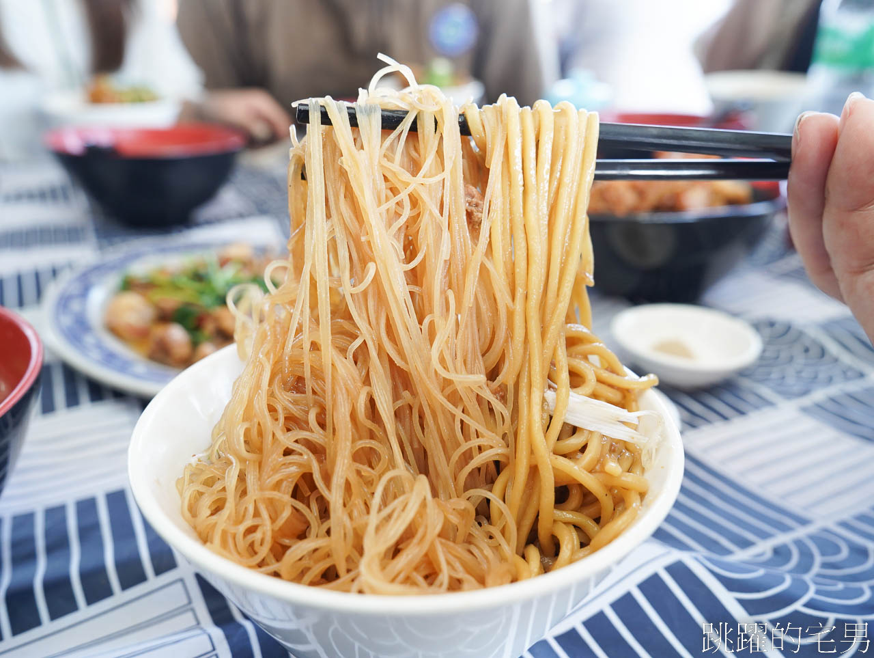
How far is the plate of stir-fried food at (150, 309) to the red and black bowl at (149, 167)? -> approx. 14.3 cm
